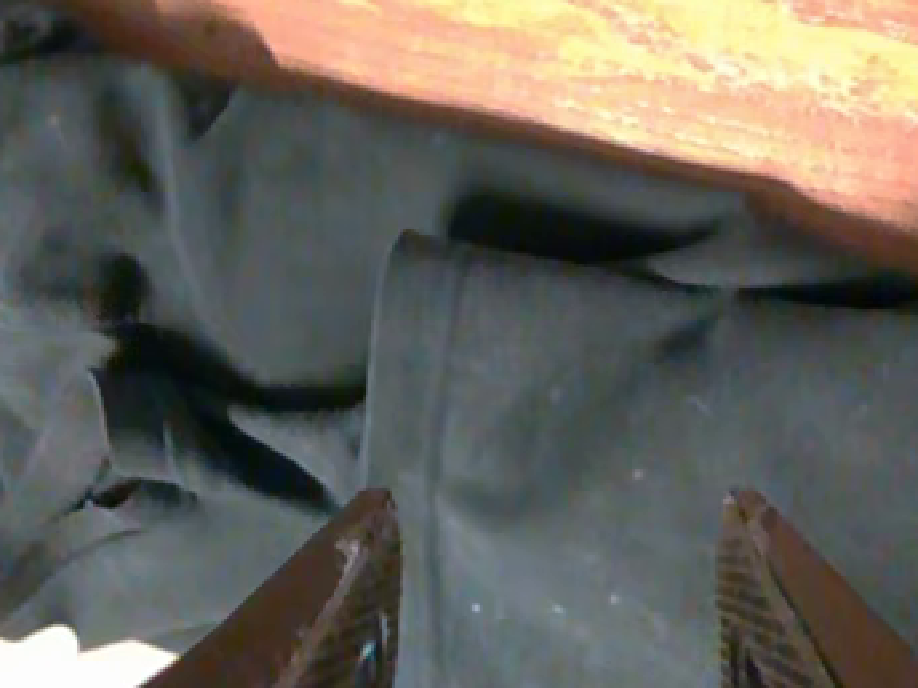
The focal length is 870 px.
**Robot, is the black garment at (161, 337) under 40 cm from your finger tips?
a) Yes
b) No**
a)

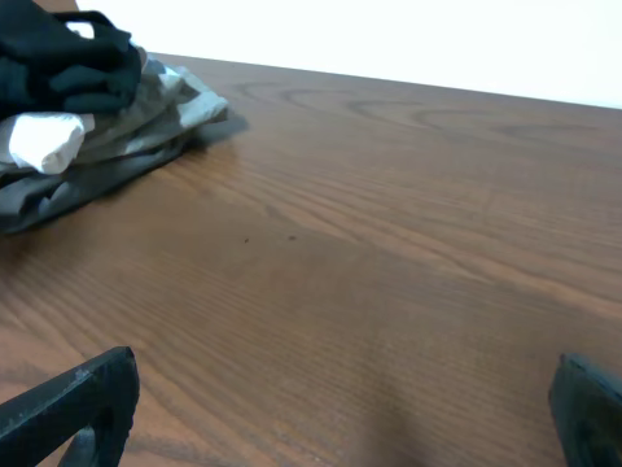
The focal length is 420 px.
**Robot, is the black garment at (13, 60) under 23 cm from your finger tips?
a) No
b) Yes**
a)

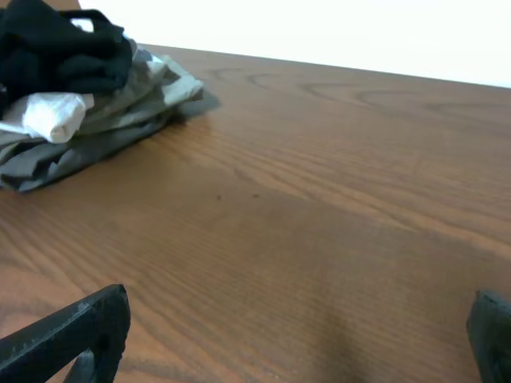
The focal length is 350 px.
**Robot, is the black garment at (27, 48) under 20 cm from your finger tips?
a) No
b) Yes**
a)

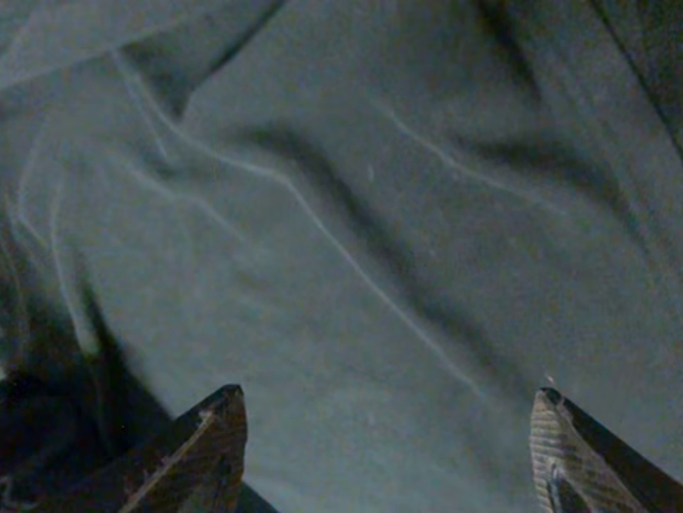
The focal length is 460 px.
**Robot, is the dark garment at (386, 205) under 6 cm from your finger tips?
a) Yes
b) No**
b)

